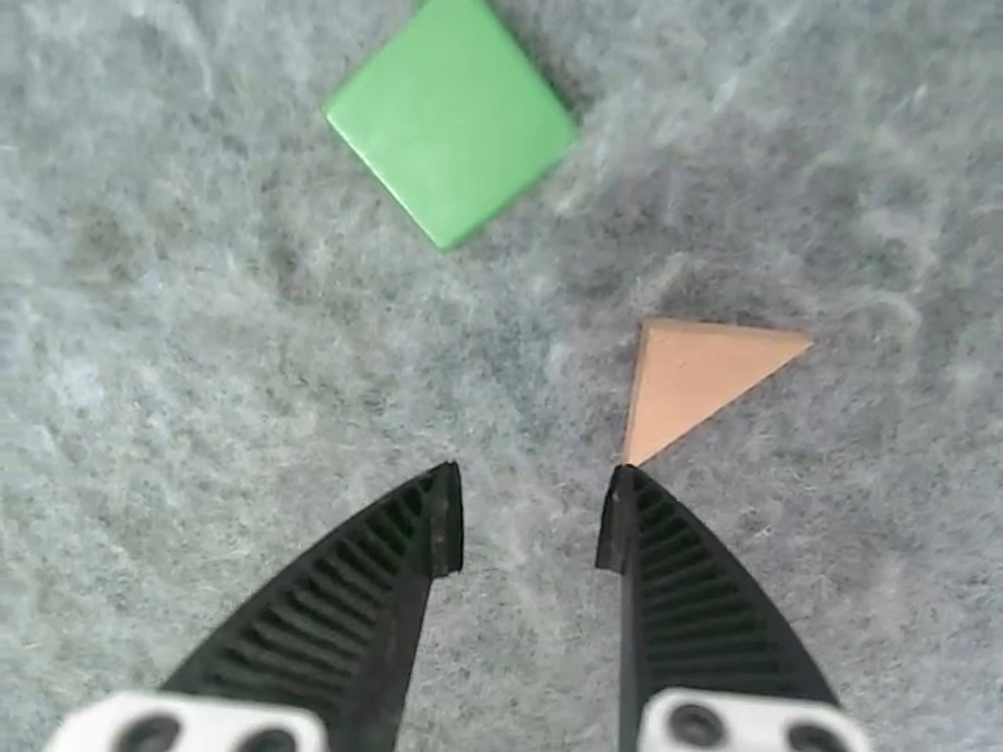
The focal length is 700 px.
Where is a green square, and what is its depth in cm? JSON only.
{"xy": [452, 116], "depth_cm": 13.0}
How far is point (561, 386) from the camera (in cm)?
16.0
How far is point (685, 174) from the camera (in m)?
0.143
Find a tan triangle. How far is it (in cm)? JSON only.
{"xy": [695, 378], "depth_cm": 15.1}
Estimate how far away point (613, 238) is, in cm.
14.8
